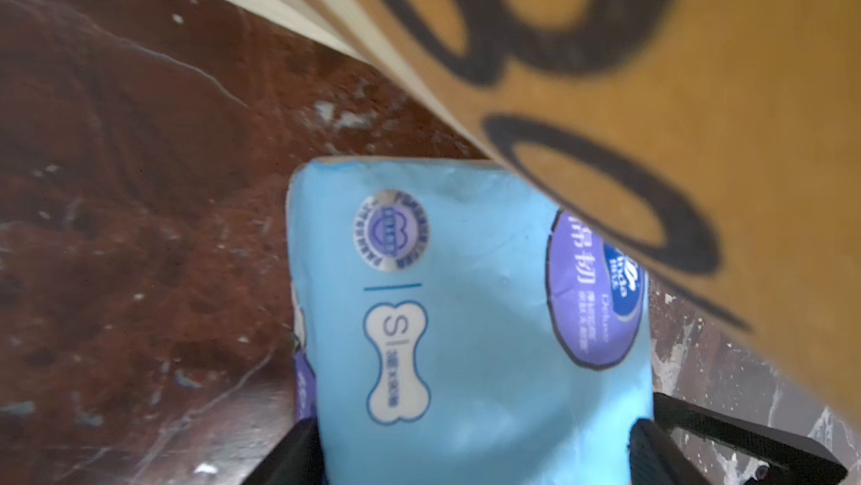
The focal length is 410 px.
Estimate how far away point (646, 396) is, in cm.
11.1
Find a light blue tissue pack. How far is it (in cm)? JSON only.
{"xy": [468, 446], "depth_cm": 8.7}
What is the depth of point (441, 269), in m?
0.09
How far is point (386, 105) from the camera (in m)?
0.14
